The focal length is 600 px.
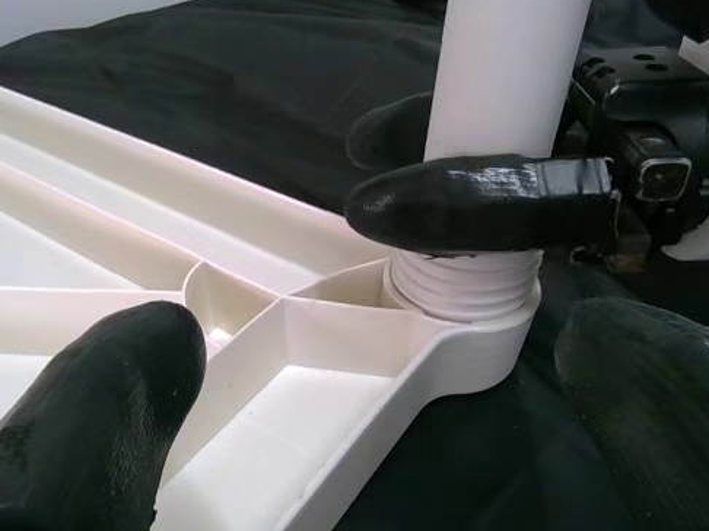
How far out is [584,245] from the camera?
0.171 m

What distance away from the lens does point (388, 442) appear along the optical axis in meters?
0.179

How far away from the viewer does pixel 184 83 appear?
41.8 centimetres

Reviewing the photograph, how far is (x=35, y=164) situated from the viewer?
29.5 cm

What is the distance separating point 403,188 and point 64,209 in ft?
0.522

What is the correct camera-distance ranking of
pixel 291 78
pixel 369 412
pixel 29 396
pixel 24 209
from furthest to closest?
pixel 291 78 → pixel 24 209 → pixel 369 412 → pixel 29 396

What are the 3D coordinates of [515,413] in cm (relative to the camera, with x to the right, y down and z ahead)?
(5.6, 5.2, 20.6)

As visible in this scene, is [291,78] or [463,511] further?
[291,78]

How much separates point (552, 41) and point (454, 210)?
0.049 metres

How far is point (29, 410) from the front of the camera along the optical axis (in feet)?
0.210

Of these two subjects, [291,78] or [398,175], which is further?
[291,78]

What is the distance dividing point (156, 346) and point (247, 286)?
0.403ft

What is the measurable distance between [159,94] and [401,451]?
312 millimetres

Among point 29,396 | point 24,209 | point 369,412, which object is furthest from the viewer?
point 24,209

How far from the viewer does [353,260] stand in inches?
9.08

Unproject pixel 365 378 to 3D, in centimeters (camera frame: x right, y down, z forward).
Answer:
(0.4, 3.9, 20.4)

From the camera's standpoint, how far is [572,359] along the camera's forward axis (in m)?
0.096

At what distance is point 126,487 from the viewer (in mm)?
69

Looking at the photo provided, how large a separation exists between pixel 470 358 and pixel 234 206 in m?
0.118

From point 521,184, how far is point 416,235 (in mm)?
31

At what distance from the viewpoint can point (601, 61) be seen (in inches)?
7.16

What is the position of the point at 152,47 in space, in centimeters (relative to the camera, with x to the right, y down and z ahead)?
(-15.9, -17.2, 47.2)
